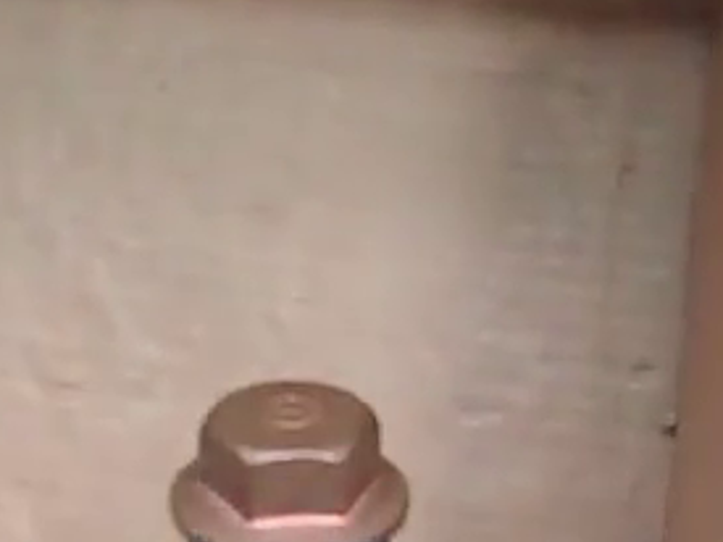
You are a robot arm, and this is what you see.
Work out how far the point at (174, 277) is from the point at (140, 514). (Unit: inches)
I get 1.4 inches.
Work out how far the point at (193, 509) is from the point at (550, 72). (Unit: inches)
I get 3.8 inches.
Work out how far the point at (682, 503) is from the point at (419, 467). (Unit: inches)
I get 1.5 inches.
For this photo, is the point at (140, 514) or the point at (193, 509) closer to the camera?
The point at (193, 509) is nearer.
